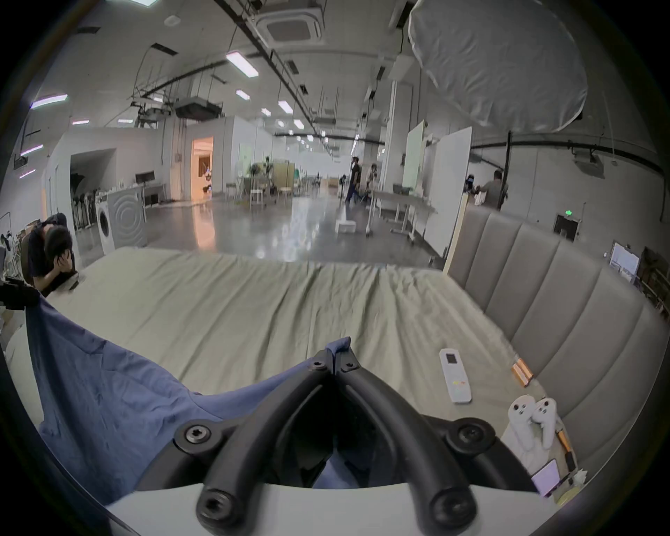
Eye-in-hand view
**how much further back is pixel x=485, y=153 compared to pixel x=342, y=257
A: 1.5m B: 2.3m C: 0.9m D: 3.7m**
D

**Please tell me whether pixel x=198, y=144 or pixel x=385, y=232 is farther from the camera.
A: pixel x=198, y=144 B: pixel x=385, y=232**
A

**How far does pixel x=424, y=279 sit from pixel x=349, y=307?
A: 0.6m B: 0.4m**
B

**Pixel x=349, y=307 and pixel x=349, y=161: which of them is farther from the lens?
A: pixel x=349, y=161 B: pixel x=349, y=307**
A

